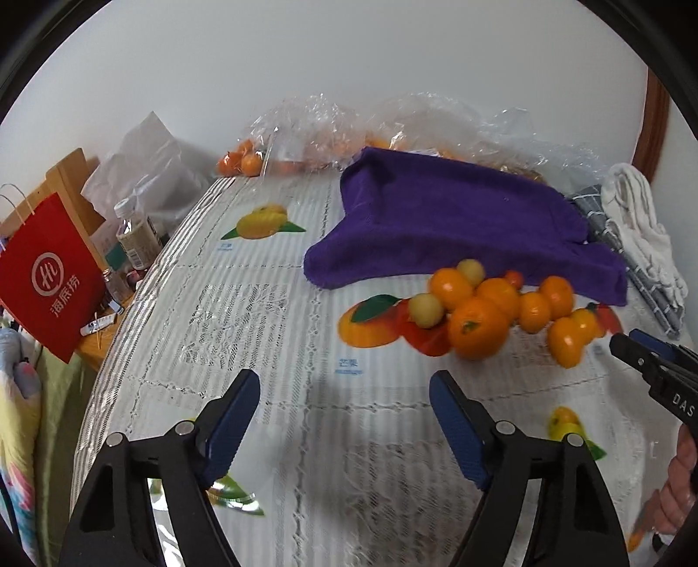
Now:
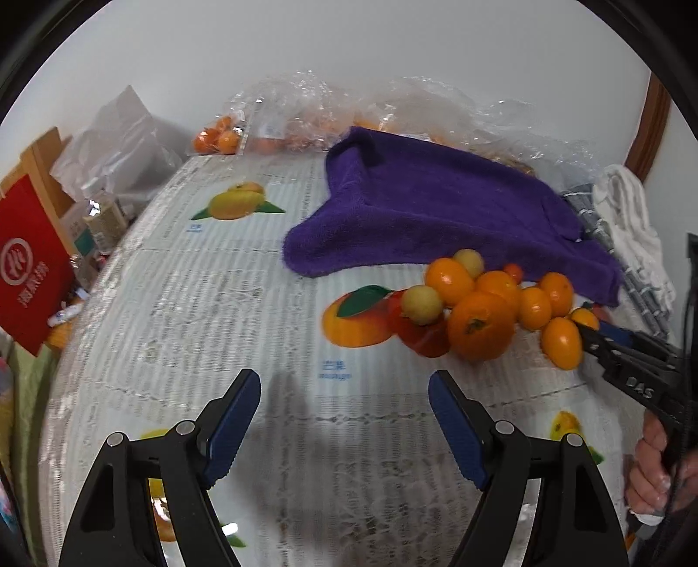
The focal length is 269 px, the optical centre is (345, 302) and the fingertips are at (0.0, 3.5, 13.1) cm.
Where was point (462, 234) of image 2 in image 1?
[463, 246]
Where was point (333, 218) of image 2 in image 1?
[347, 236]
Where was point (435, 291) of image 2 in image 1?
[437, 298]
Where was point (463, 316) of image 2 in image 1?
[459, 319]
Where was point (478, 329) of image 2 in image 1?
[472, 330]
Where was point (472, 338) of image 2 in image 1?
[468, 338]
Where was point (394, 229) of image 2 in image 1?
[399, 245]
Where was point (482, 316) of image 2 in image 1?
[475, 319]
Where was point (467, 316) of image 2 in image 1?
[462, 319]
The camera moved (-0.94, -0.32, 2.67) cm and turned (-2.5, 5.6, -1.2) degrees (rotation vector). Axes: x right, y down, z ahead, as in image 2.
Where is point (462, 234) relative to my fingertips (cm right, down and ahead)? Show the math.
Match in image 1: (463, 246)
Lens distortion: small
With the camera's turn undone = (463, 246) rotated by (2.5, -5.6, 1.2) degrees = (435, 238)
Disparity in x = 435 - 462 = -27 px
Pixels from centre = 435 - 345 = 90 px
Depth = (focal length * move right - pixels from centre * move ahead) / disparity = (269 * (-0.94) - 90 * 2.67) / (-27) = (-252.86 - 240.3) / (-27) = -493.16 / (-27) = 18.3 cm
Right of the camera ~ 8.8 cm
Down from the camera ~ -5.1 cm
From the fingertips = (right, down, depth) - fingertips = (8.8, -5.1, 18.3) - (0.0, 3.5, 13.1) = (8.8, -8.6, 5.2) cm
Between the fingers? no
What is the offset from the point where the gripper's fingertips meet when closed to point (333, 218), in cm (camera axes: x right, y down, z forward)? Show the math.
Match in image 1: (347, 236)
Lens distortion: small
With the camera's turn undone = (347, 236) rotated by (2.5, -5.6, 1.2) degrees = (322, 223)
Disparity in x = 322 - 333 = -11 px
Pixels from centre = 322 - 345 = -23 px
Depth = (focal length * move right - pixels from centre * move ahead) / disparity = (269 * (-0.94) - (-23) * 2.67) / (-11) = (-252.86 - (-61.41)) / (-11) = -191.45 / (-11) = 17.4 cm
Right of the camera ~ -0.8 cm
Down from the camera ~ -5.7 cm
From the fingertips = (right, down, depth) - fingertips = (-0.8, -5.7, 17.4) - (0.0, 3.5, 13.1) = (-0.8, -9.2, 4.3) cm
Between the fingers? no
